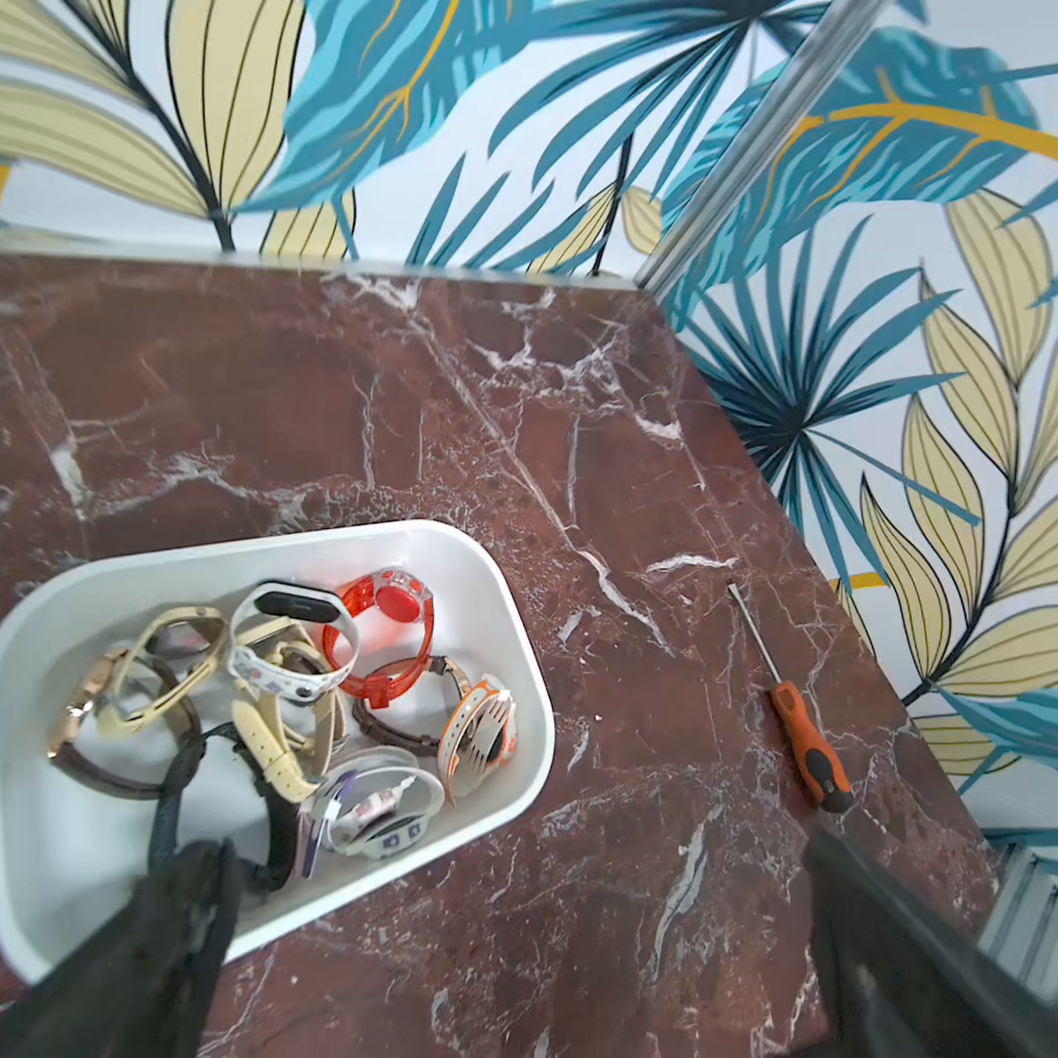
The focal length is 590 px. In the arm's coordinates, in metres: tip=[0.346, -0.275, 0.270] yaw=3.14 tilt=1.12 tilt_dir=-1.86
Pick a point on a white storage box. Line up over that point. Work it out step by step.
White storage box: at (60, 835)
Where the gripper would land: (272, 907)
Error right in the image ~ -0.085 m
Error up in the image ~ 0.026 m
Image right, in the arm's axes = (cos(yaw), sin(yaw)) = (cos(3.14), sin(3.14)) = (-1.000, 0.002)
Image up, in the arm's axes = (-sin(yaw), cos(yaw)) = (-0.002, -1.000)
Move = error right * image right + error up * image up = -0.085 * (-1.000, 0.002) + 0.026 * (-0.002, -1.000) = (0.085, -0.026) m
Goal = tip + move = (0.346, -0.275) + (0.085, -0.026) = (0.431, -0.301) m
Distance to move = sqrt(0.085**2 + (-0.026)**2) = 0.089 m
Lined up to begin with (within 0.02 m)? 0.089 >= 0.02, so no
